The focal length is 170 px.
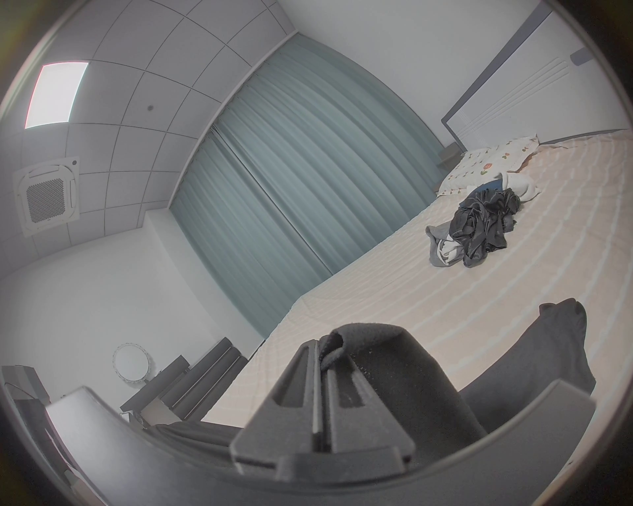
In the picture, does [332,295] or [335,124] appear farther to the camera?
[335,124]

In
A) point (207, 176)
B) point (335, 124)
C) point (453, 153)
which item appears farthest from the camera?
point (207, 176)

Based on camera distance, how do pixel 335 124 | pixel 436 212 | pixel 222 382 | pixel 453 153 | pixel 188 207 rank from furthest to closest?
pixel 188 207 → pixel 222 382 → pixel 335 124 → pixel 453 153 → pixel 436 212

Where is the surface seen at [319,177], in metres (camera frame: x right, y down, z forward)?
(0.037, -0.763, 1.639)

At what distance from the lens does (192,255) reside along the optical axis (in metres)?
2.40

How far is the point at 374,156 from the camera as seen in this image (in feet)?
4.72

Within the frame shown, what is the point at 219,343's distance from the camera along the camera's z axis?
199.9cm

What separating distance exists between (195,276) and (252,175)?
5.683 ft

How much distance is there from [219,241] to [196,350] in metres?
1.61

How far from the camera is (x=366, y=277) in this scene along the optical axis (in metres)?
0.90

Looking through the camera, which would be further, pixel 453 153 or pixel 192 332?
pixel 192 332

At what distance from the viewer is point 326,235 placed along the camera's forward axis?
1788 millimetres

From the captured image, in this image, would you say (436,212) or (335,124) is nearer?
(436,212)

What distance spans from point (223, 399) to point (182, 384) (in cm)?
144.5

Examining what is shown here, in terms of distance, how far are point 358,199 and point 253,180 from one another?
48.30 inches

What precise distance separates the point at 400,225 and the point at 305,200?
99.4 cm

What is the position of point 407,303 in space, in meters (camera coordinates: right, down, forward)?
(0.280, 0.151, 0.470)

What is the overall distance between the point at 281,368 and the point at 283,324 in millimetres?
607

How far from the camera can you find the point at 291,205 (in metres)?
1.80

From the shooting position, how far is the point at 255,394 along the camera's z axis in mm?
545

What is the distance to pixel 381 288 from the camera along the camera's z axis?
676 millimetres

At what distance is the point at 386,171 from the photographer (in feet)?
4.75

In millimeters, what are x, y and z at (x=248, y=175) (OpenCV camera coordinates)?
(-799, -921, 1843)
